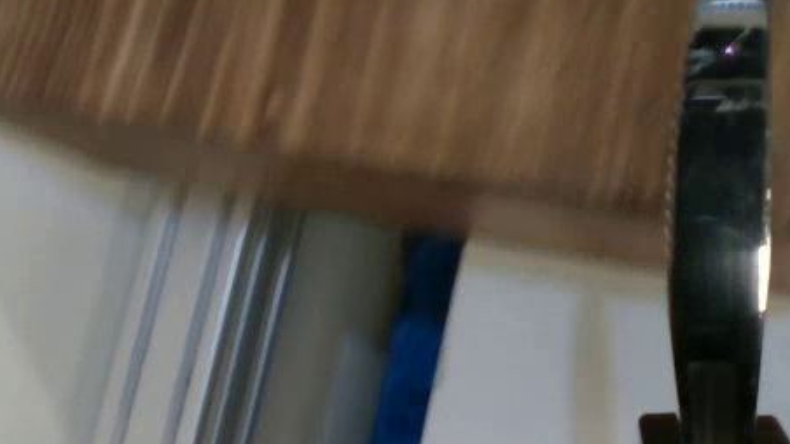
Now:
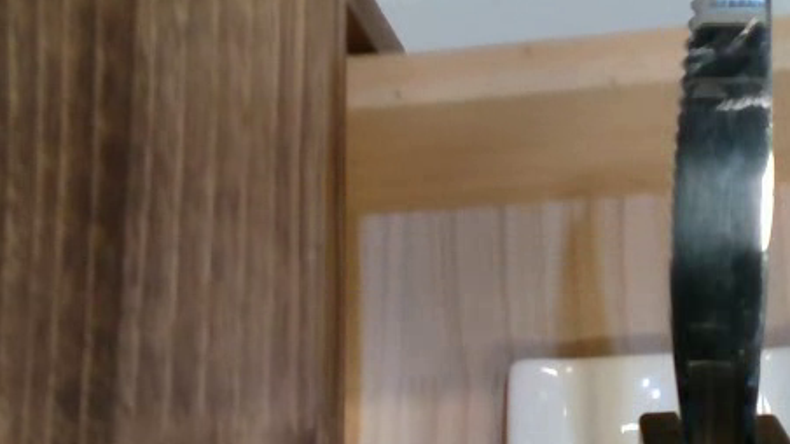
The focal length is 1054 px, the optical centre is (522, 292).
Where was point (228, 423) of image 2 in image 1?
out of view
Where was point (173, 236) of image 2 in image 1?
out of view
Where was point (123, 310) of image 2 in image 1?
out of view
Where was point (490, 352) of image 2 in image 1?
out of view
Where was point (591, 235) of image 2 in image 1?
out of view
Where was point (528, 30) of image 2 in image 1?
out of view
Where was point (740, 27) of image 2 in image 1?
moved
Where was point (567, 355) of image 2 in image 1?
out of view
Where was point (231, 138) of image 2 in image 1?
out of view
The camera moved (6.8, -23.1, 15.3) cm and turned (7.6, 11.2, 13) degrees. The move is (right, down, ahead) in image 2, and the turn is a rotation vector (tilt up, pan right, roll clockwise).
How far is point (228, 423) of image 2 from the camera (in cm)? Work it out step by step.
Match in image 1: out of view, so can't triangulate
Depth by eye ≈ 23.9 cm
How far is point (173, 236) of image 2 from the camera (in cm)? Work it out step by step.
Match in image 1: out of view, so can't triangulate
Depth by eye ≈ 25.2 cm
